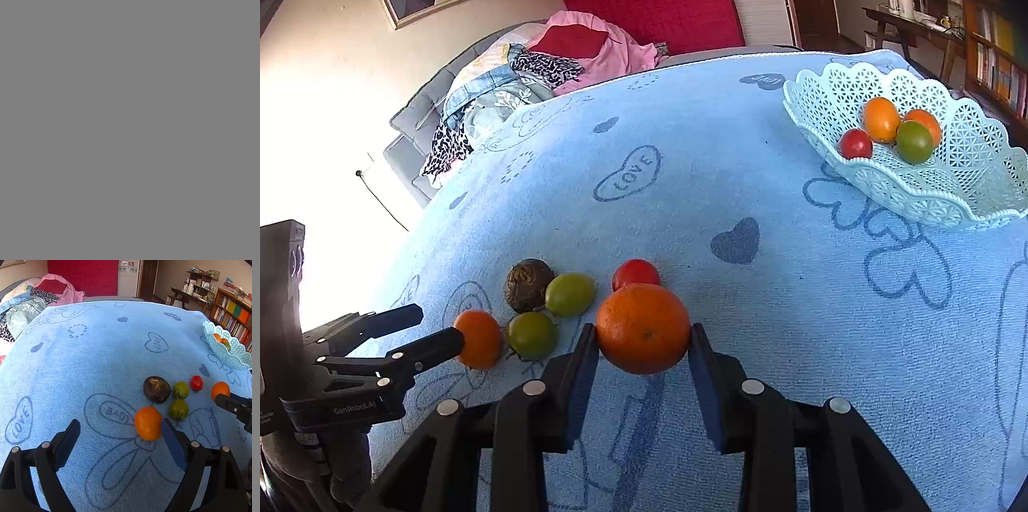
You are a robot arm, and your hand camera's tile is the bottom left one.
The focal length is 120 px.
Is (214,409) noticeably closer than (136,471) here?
No

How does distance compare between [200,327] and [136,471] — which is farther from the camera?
[200,327]

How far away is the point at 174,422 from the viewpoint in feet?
0.508

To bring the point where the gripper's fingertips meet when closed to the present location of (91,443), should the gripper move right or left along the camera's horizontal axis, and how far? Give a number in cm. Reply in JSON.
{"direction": "left", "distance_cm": 3.4}

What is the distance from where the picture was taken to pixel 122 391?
0.566 ft

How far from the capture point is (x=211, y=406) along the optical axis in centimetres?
17.6

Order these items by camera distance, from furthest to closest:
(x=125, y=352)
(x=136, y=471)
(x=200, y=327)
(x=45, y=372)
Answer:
(x=200, y=327), (x=125, y=352), (x=45, y=372), (x=136, y=471)

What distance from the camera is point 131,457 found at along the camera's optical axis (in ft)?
0.406

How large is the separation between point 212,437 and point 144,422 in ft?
0.431

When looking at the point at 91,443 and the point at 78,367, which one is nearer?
the point at 91,443

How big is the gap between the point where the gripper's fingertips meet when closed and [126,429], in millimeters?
24

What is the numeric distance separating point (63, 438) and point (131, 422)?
3.63 inches

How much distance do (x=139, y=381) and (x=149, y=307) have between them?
396 mm

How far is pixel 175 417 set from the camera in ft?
0.478

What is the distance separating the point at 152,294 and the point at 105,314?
539.5cm

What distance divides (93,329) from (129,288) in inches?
130.50

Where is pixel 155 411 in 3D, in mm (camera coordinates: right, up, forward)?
(34, -28, 132)

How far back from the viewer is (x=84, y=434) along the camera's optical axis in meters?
0.130

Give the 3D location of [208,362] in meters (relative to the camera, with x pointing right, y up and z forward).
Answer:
(0.207, 0.059, 0.242)

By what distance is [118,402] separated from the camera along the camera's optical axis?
16.2cm

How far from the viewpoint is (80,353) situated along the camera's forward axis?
20.5 cm

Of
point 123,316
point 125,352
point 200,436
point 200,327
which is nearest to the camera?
point 200,436

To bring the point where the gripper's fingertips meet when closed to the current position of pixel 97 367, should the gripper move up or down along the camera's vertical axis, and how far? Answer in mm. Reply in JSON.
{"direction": "up", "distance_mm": 67}

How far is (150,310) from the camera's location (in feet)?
1.256

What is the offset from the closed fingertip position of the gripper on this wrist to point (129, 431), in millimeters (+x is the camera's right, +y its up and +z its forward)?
(11, -20, 13)

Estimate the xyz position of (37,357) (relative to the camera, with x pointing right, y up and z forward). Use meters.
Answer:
(-0.179, 0.060, 0.188)
